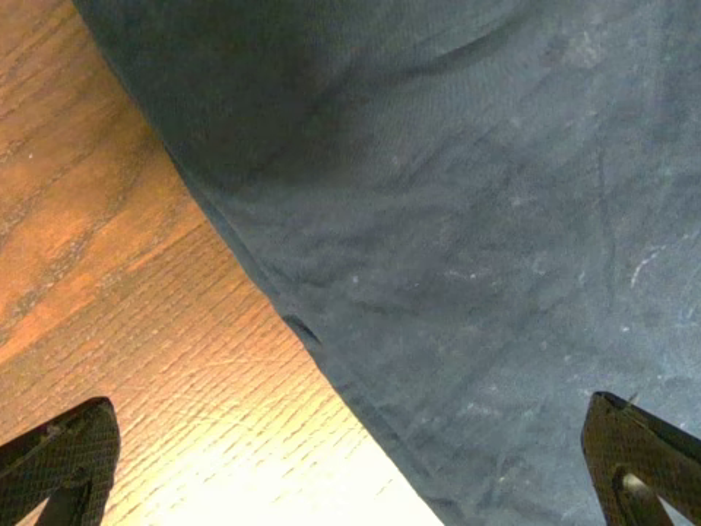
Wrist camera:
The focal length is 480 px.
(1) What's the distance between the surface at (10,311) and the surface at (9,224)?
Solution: 3.5 cm.
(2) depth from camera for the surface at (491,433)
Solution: 21.6 cm.
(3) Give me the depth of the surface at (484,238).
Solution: 21.1 cm.
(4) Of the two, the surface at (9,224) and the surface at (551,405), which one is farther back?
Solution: The surface at (551,405).
